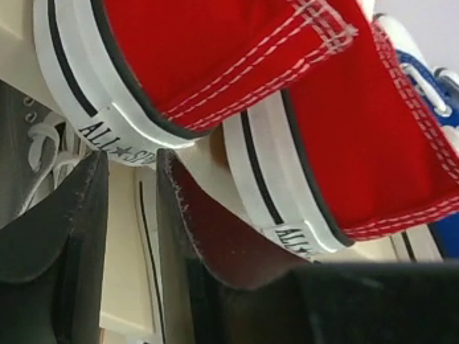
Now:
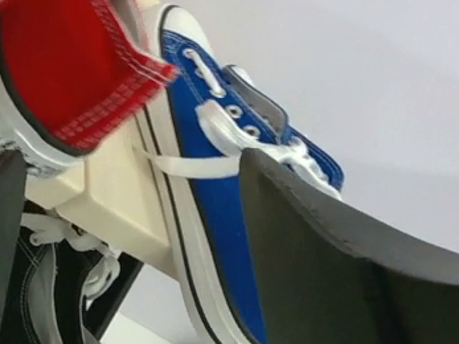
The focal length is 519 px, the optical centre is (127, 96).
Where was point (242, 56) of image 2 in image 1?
[450, 56]
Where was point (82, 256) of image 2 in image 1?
hidden
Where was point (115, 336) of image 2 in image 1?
hidden
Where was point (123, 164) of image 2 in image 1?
hidden
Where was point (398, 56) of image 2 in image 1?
out of view
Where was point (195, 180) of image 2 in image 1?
hidden
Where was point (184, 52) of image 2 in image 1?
[400, 66]
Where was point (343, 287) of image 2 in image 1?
on the gripper
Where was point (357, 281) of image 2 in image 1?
on the gripper
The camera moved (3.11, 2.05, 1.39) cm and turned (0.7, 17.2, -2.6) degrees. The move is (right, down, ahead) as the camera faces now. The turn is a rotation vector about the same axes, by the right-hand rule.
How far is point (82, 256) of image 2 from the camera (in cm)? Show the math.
Same point in image 1: hidden, so can't triangulate
Depth by eye ~ 44.5 cm
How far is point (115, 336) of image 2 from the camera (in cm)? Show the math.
Same point in image 1: hidden, so can't triangulate
Depth by eye ~ 91.1 cm
